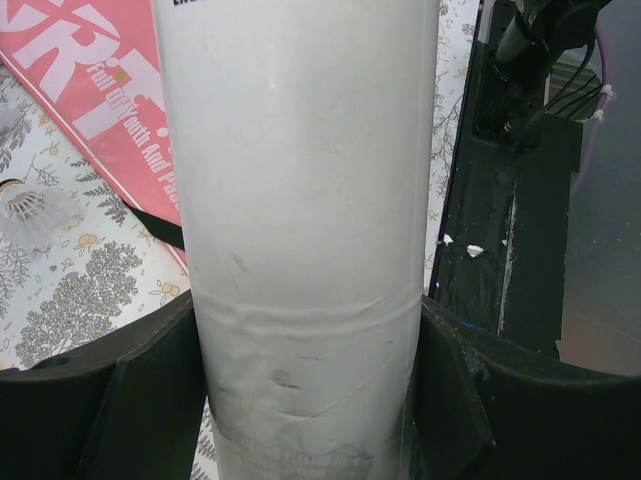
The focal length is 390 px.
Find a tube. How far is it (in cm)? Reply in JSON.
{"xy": [298, 99], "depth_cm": 6.7}
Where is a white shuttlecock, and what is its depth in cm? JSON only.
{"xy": [36, 210], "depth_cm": 37.6}
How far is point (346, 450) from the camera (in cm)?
9.6
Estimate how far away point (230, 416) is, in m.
0.102
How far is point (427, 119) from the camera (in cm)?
8.0
